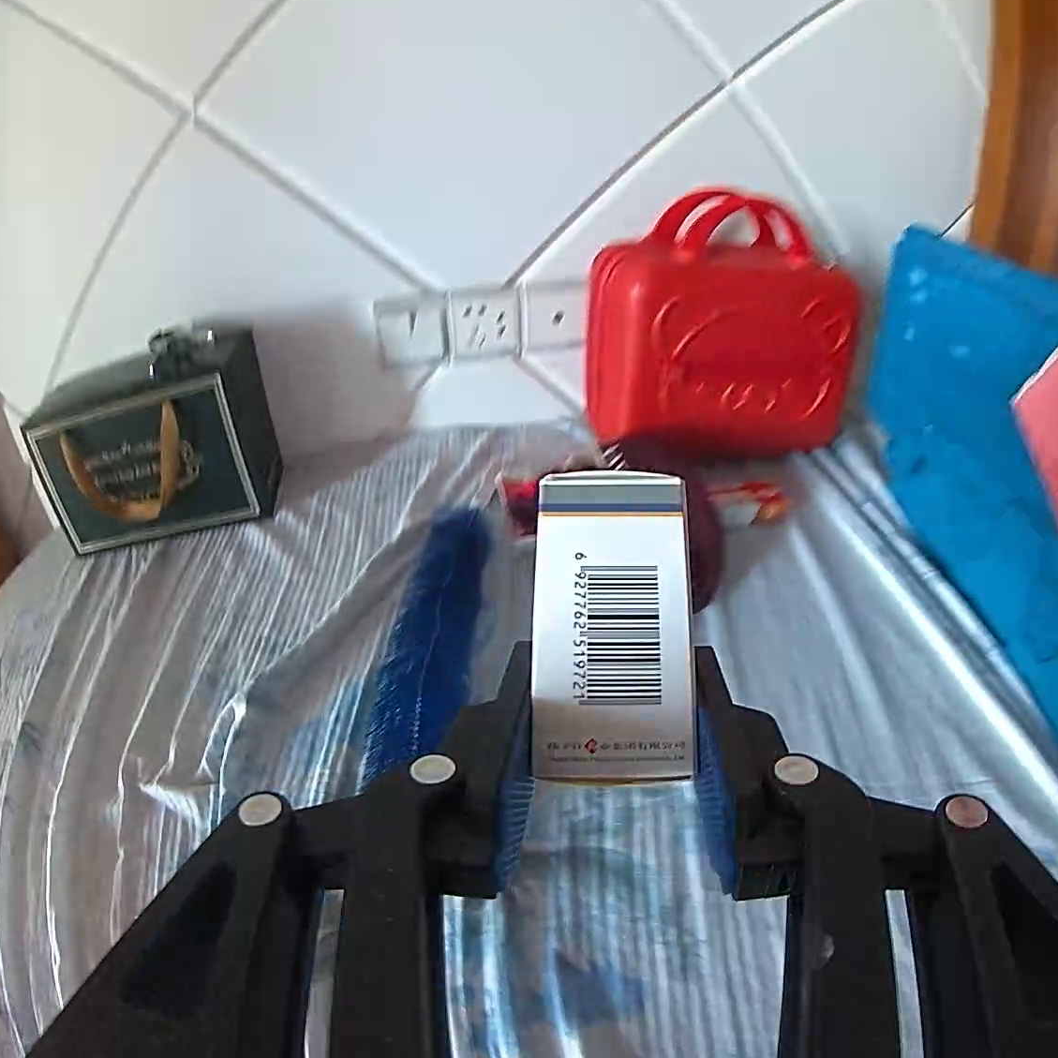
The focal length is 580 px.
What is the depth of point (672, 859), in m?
0.294
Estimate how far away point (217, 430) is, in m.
0.455
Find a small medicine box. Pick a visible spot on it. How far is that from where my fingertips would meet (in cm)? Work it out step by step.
Where the fingertips would meet: pixel (606, 663), depth: about 13.1 cm
Small medicine box: pixel (612, 621), depth: about 10.3 cm
Ahead = object depth - fingertip depth = 10.3 - 13.1 = -2.8 cm
Right of the fingertips: about 0.1 cm
Down from the fingertips: about -1.5 cm
Total distance = sqrt(ahead^2 + right^2 + down^2) = sqrt((-2.8)^2 + 0.1^2 + (-1.5)^2) = 3.2 cm
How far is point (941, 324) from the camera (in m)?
0.405
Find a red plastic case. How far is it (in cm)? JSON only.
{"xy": [718, 331], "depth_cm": 52.7}
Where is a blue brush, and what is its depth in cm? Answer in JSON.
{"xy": [432, 631], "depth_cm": 40.2}
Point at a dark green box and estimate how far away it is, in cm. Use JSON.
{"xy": [156, 443], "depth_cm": 42.9}
